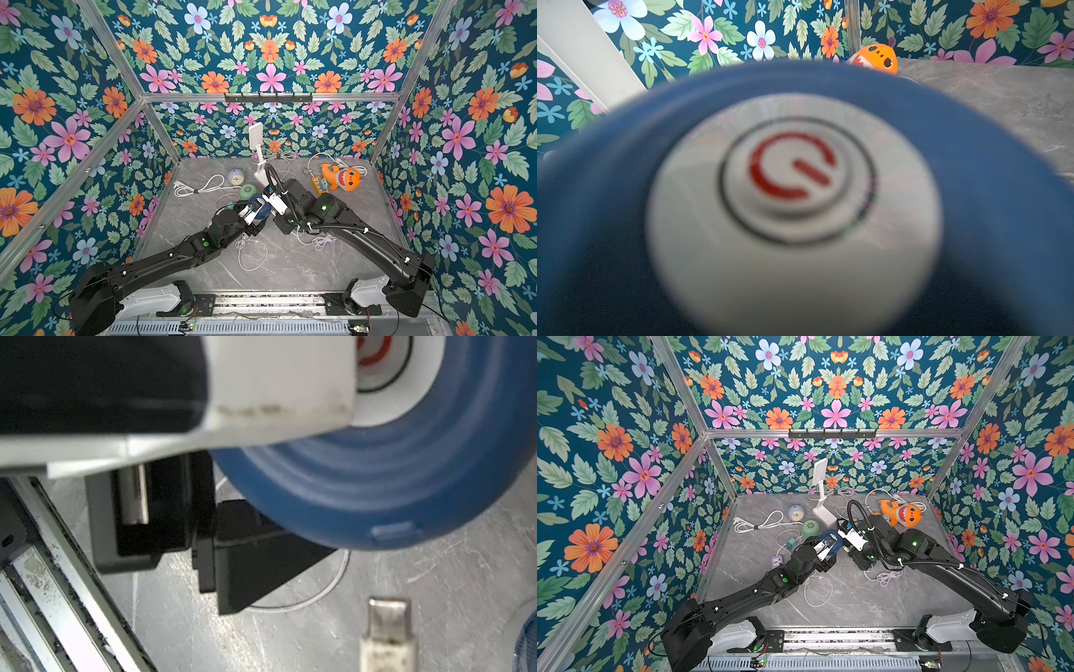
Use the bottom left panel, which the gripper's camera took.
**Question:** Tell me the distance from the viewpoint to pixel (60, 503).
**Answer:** 0.425 m

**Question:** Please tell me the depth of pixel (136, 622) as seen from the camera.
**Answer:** 0.390 m

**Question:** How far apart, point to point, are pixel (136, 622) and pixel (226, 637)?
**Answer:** 0.077 m

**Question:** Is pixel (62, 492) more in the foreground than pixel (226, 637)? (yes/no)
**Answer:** no

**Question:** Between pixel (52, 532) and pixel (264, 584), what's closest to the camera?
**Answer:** pixel (264, 584)

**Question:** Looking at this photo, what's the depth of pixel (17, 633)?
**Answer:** 0.412 m

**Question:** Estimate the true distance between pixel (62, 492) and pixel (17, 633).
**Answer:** 0.111 m

